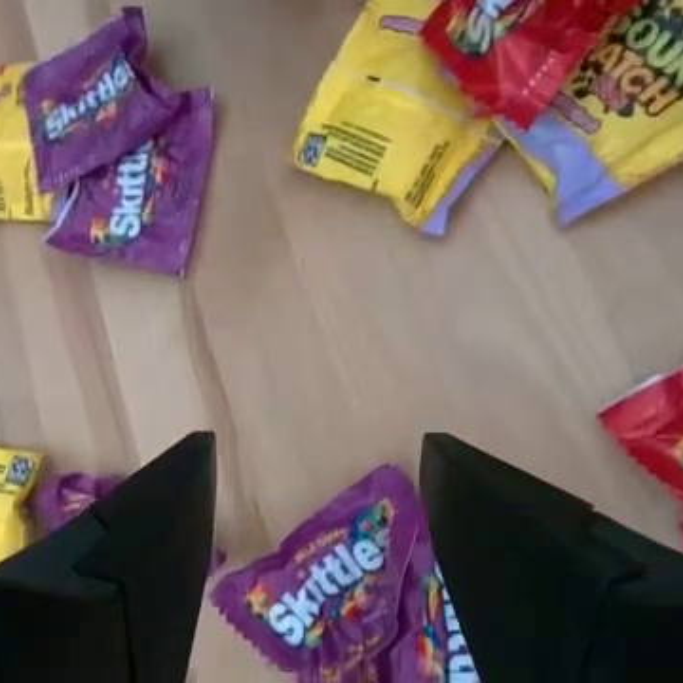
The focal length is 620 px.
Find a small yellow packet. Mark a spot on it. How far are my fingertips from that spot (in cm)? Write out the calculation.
Where the fingertips would meet: pixel (322, 449), depth ≈ 10.9 cm
Small yellow packet: pixel (395, 139), depth ≈ 22.5 cm
Forward = object depth - fingertip depth = 22.5 - 10.9 = 11.6 cm
Right of the fingertips ≈ 3.8 cm
Down from the fingertips ≈ -9.4 cm
Straight-line distance = √(forward² + right² + down²) = √(11.6² + 3.8² + (-9.4)²) = 15.4 cm
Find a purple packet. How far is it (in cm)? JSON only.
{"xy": [99, 105], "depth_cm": 27.7}
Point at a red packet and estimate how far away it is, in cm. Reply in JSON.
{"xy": [513, 46], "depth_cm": 19.2}
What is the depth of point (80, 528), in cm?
6.8
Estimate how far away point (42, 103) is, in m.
0.293
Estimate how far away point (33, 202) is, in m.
0.296
